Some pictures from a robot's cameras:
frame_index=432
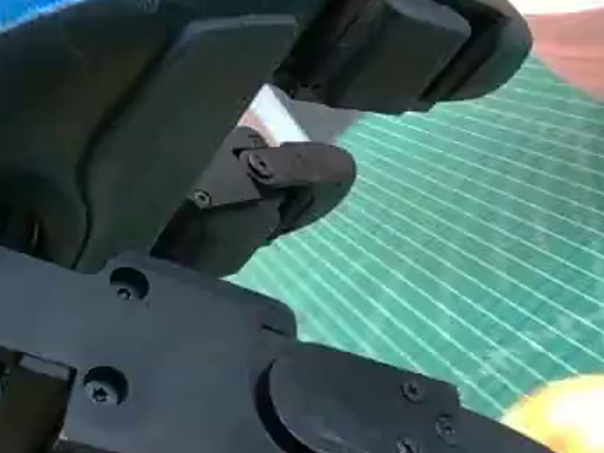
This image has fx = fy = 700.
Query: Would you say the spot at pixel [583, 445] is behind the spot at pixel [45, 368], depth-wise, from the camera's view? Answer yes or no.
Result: Yes.
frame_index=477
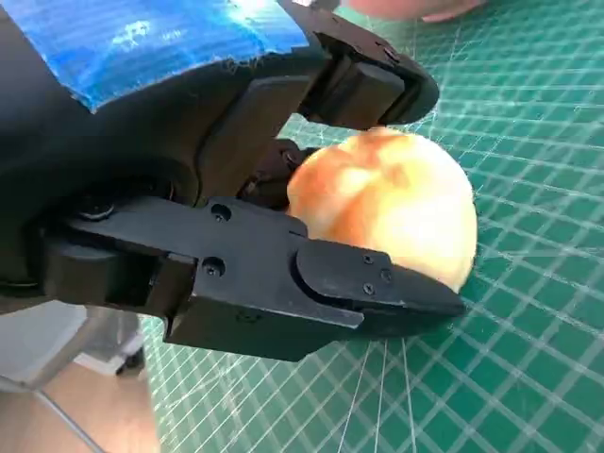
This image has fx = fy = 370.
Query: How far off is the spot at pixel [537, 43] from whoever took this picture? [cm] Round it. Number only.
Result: 17
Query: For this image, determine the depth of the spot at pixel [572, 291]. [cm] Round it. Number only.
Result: 9
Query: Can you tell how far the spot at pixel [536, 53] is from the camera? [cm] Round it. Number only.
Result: 16
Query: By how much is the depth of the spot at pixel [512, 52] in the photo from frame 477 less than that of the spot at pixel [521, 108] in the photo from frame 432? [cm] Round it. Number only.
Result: 23
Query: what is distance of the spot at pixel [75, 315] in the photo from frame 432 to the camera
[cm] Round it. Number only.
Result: 7
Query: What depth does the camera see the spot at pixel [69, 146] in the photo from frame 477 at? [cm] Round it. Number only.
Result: 5
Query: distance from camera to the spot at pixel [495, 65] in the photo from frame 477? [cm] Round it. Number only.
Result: 17
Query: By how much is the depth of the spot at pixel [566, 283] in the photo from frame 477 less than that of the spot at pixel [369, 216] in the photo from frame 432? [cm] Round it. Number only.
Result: 31
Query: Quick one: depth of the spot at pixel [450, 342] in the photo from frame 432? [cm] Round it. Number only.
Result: 30
